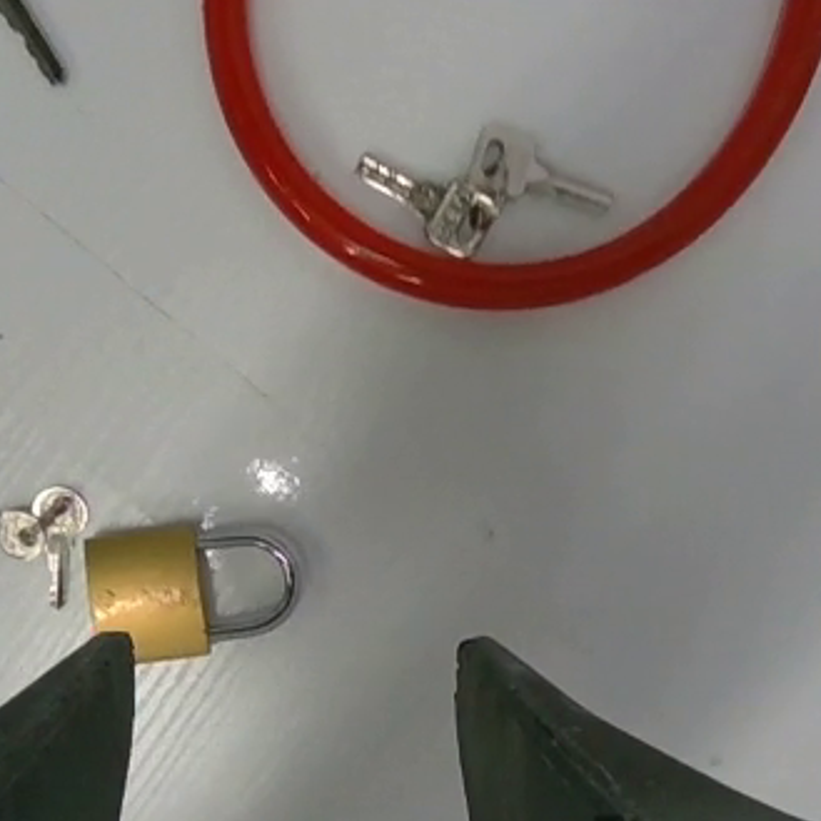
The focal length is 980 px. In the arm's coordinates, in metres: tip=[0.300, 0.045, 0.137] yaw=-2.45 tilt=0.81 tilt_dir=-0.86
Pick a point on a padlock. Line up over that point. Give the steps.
Padlock: pixel (143, 575)
Where the gripper would land: (306, 576)
Error right in the picture: about -0.044 m
Error up in the picture: about 0.002 m
Picture right, in the arm's axes = (cos(yaw), sin(yaw)) = (cos(-2.45), sin(-2.45)) = (-0.770, -0.638)
Picture up, in the arm's axes = (-sin(yaw), cos(yaw)) = (0.638, -0.770)
Move = error right * picture right + error up * picture up = -0.044 * (-0.770, -0.638) + 0.002 * (0.638, -0.770) = (0.035, 0.027) m
Target = tip + move = (0.300, 0.045) + (0.035, 0.027) = (0.335, 0.072) m
Length of the move = sqrt(0.035^2 + 0.027^2) = 0.044 m
Lined up before the move (within 0.02 m)? 0.044 >= 0.02, so no
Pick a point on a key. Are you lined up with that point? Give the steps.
Key: pixel (16, 527)
Where the gripper would land: (306, 576)
Error right in the picture: about -0.083 m
Error up in the picture: about 0.014 m
Picture right, in the arm's axes = (cos(yaw), sin(yaw)) = (cos(-2.45), sin(-2.45)) = (-0.770, -0.638)
Picture up, in the arm's axes = (-sin(yaw), cos(yaw)) = (0.638, -0.770)
Move = error right * picture right + error up * picture up = -0.083 * (-0.770, -0.638) + 0.014 * (0.638, -0.770) = (0.073, 0.042) m
Target = tip + move = (0.300, 0.045) + (0.073, 0.042) = (0.373, 0.087) m
Length of the move = sqrt(0.073^2 + 0.042^2) = 0.084 m
Lined up (within 0.02 m)? 0.084 >= 0.02, so no
